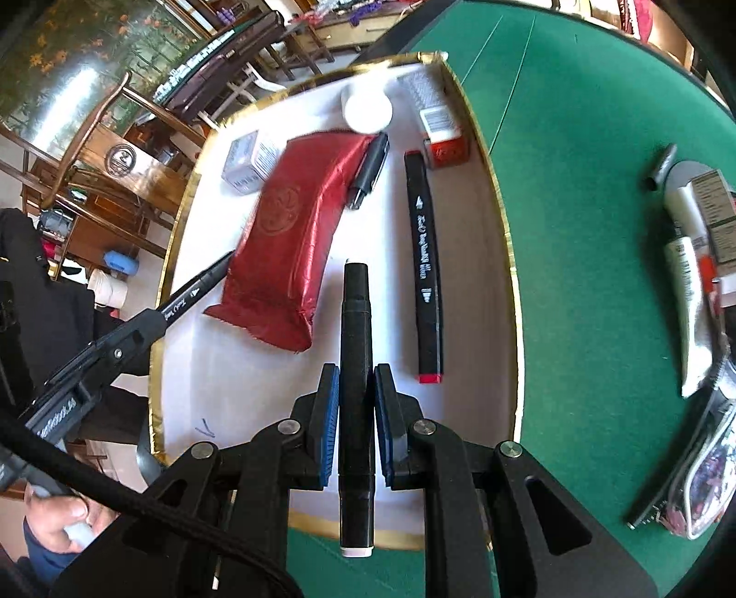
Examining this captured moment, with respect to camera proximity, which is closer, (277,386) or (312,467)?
(312,467)

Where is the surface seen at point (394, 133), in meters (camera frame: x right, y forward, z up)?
(0.029, 0.175, 0.119)

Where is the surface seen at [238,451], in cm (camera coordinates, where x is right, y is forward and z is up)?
(-3.4, 7.0, -4.4)

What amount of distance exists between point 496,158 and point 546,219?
2.16 inches

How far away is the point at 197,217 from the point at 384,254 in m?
0.152

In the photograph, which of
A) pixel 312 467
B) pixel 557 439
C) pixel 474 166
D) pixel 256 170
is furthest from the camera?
pixel 256 170

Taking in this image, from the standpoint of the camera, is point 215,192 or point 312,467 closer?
point 312,467

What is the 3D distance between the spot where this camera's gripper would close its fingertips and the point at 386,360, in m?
0.024

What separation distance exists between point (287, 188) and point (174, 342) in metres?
0.136

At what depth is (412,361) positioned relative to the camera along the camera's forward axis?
0.462 feet

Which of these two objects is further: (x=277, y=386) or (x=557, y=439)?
(x=277, y=386)

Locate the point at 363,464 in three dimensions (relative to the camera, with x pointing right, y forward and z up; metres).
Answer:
(0.004, 0.096, -0.063)

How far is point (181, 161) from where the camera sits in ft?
4.412

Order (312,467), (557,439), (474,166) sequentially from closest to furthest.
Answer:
(312,467) < (557,439) < (474,166)

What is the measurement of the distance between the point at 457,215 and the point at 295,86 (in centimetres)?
17.7

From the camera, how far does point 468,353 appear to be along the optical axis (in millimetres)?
132

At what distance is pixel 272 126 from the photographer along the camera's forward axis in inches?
8.10

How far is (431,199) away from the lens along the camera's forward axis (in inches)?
6.03

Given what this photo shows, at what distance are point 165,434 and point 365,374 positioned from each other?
0.157m

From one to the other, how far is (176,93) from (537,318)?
4.655 feet

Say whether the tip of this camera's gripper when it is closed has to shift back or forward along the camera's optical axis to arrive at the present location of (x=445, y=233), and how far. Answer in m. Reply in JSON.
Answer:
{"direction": "forward", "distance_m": 0.022}

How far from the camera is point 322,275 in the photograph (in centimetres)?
15.7

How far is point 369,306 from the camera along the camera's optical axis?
129mm

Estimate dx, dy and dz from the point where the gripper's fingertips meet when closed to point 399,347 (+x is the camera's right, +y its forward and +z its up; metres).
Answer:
(0.023, 0.017, 0.012)

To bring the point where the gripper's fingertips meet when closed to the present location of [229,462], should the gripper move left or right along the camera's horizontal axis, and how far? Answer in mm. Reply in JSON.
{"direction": "left", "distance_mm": 36}

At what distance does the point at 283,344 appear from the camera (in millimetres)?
153

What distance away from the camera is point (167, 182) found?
0.635m
